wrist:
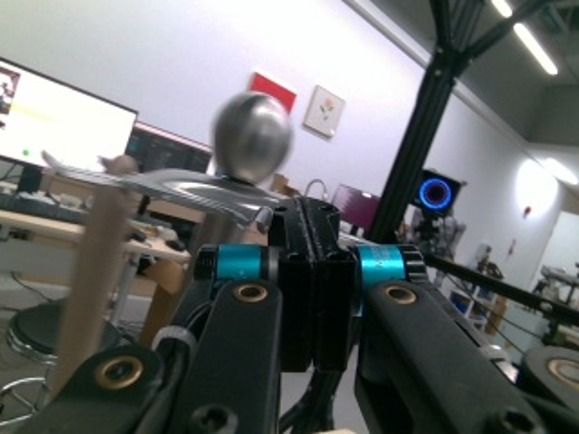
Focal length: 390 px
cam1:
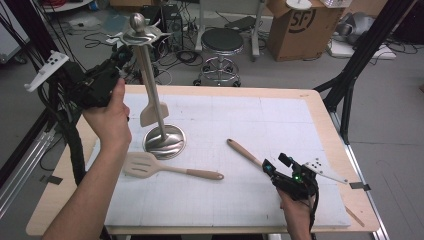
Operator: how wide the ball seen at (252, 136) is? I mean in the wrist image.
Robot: Around 3.0cm across.
